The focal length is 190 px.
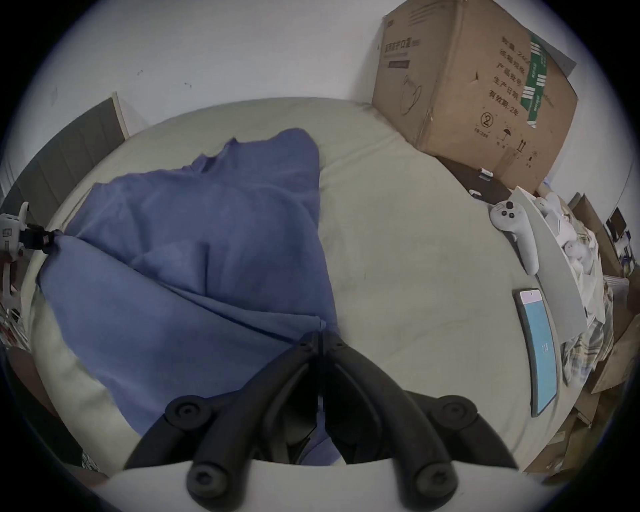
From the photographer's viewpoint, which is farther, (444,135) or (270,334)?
(444,135)

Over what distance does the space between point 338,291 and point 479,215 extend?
26.8cm

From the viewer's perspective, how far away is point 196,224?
0.542 feet

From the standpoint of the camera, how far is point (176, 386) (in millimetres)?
88

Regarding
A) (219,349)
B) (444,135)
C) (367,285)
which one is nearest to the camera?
(219,349)

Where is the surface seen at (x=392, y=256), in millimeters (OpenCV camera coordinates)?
(66, 0, 164)

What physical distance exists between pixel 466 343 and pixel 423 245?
0.105 m

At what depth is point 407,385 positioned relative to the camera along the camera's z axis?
102 mm

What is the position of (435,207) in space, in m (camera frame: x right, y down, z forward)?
(0.153, -0.064, 0.217)

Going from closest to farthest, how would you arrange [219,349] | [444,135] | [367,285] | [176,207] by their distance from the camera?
[219,349], [367,285], [176,207], [444,135]

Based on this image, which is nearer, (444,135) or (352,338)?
(352,338)

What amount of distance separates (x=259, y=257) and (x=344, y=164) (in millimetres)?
191

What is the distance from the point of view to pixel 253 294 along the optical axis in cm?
13.5

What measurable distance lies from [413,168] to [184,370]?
393 millimetres

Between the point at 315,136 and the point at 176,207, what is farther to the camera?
the point at 315,136

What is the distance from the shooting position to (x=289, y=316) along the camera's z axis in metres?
0.123

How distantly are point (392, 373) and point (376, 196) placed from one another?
0.189 m

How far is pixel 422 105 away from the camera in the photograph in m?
0.298

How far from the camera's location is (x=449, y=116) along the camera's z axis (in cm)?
26.8

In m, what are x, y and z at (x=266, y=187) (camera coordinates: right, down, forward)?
(-0.058, -0.075, 0.193)

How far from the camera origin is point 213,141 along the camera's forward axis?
309 mm

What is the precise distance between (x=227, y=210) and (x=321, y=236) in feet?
0.329

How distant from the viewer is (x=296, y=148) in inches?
10.06
